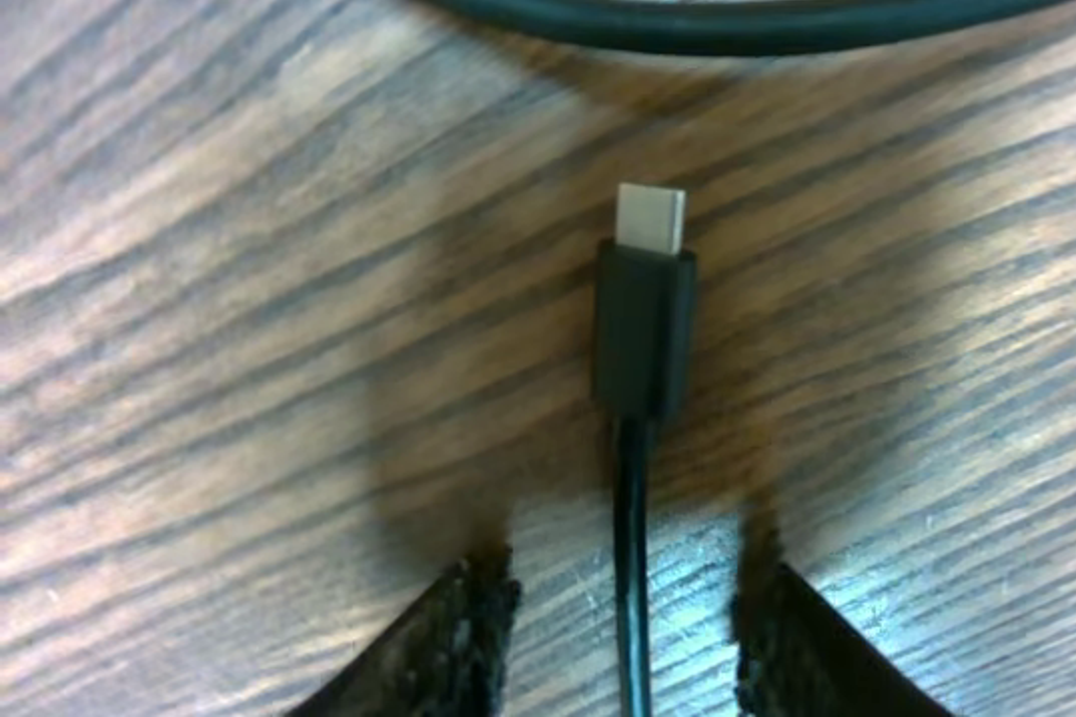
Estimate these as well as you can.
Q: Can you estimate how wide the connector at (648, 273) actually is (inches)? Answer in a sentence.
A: The breadth of the connector at (648, 273) is about 0.5 inches.
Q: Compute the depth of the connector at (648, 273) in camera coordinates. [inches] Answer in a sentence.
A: The connector at (648, 273) appears at a camera distance of 3.1 inches.
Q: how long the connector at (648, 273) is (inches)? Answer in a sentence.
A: In the real world, the longest dimension of the connector at (648, 273) is about 1.1 inches.
